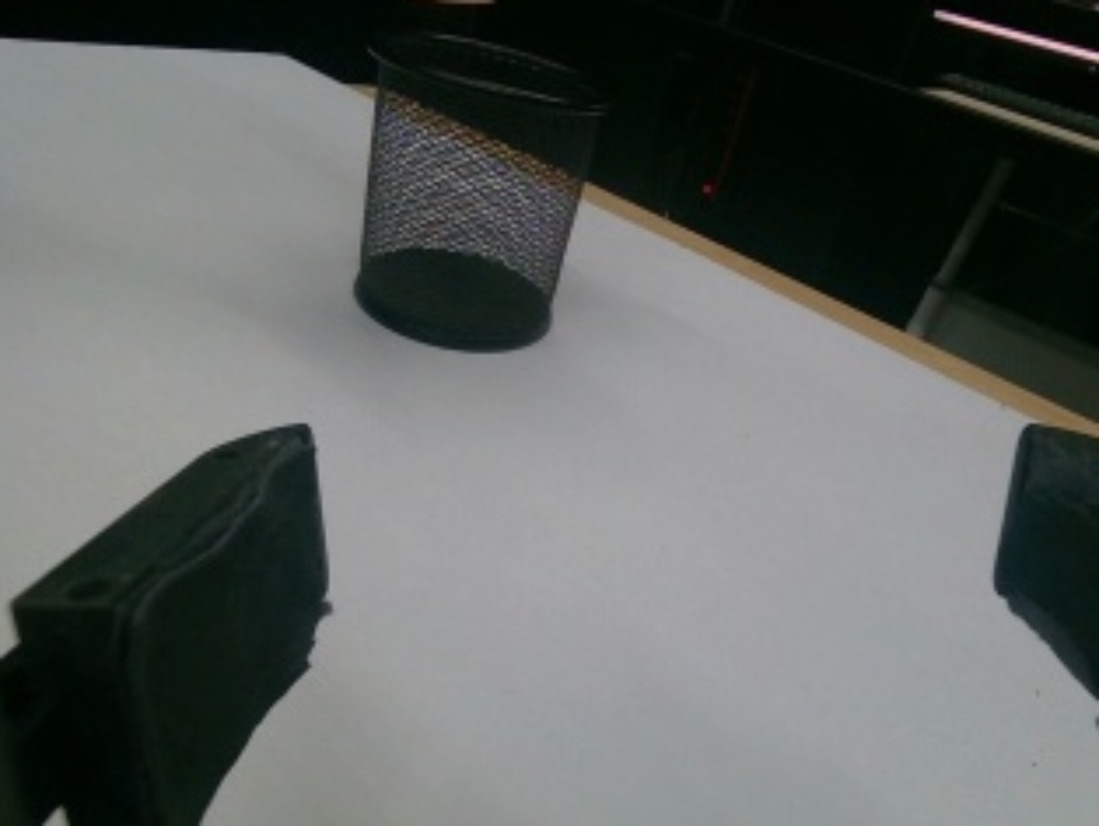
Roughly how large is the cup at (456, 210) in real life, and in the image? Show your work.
Physical size ≈ 12.5 cm
Opposite edges: (423, 342), (497, 47)
Size in the image = √((497 - 423)² + (342 - 47)²) = 304 px
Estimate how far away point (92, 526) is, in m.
0.180
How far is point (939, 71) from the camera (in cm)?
145.4
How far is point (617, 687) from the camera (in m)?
0.180
